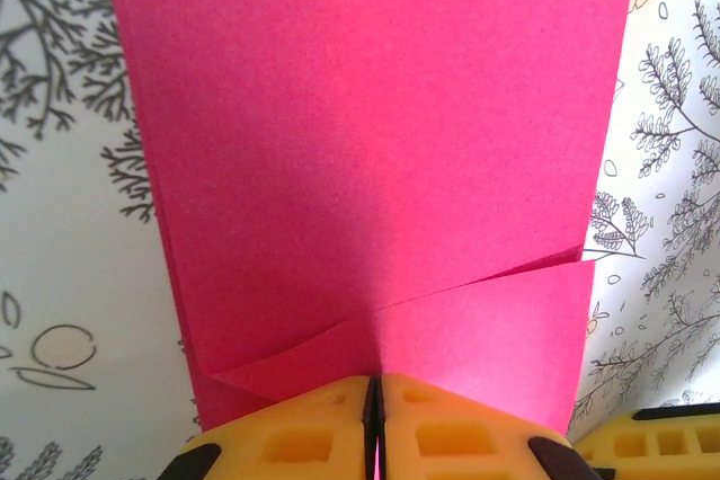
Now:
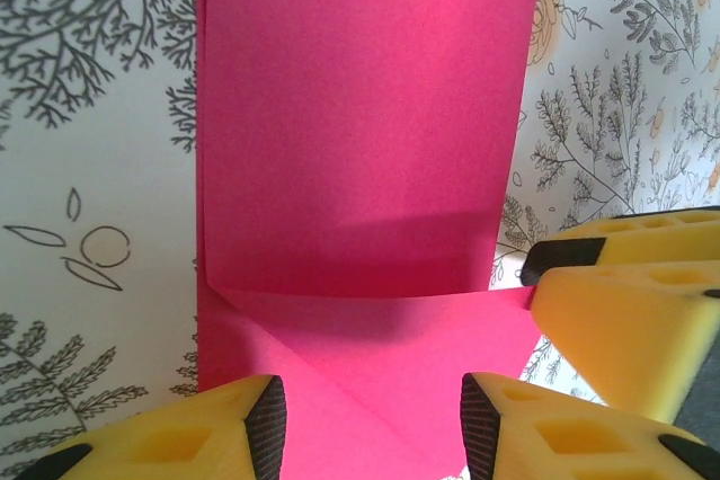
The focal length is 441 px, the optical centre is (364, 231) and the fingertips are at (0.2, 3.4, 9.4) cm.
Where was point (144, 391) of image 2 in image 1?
out of view
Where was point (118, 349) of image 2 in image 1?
[105, 448]
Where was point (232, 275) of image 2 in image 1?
[230, 352]
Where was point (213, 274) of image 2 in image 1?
[206, 354]
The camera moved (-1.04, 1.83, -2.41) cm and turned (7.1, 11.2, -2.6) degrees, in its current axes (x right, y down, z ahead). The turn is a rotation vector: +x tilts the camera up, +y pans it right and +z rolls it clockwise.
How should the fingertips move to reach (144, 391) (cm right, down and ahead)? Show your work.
In image 1: out of view, so can't triangulate
Depth ≈ 8.4 cm
Right of the camera = (x - centre x) · depth / focal length = (144 - 364) · 8.4 / 441 = -4.2 cm
Down from the camera = (y - centre y) · depth / focal length = (391 - 231) · 8.4 / 441 = 3.0 cm
Offset = (right, down, depth) - fingertips = (-4.2, 3.0, 8.4) - (0.2, 3.4, 9.4) = (-4.4, -0.4, -1.0) cm
Between the fingers? maybe
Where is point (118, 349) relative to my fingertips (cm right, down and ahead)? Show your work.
In image 1: (105, 448)
Lens distortion: small
With the camera's turn undone = (105, 448) rotated by (-7.1, -11.2, 2.6) degrees = (-71, 547)
Disparity in y = 547 - 349 = 198 px
Pixels from centre = 547 - 231 = 316 px
Depth = (focal length · move down - pixels from centre · move ahead) / disparity = (441 · 1.83 - 316 · (-2.41)) / 198 = (807.03 - (-761.56)) / 198 = 1568.59 / 198 = 7.9 cm
Right of the camera = (x - centre x) · depth / focal length = (118 - 364) · 7.9 / 441 = -4.4 cm
Down from the camera = (y - centre y) · depth / focal length = (349 - 231) · 7.9 / 441 = 2.1 cm
Offset = (right, down, depth) - fingertips = (-4.4, 2.1, 7.9) - (0.2, 3.4, 9.4) = (-4.6, -1.3, -1.5) cm
Between the fingers? no
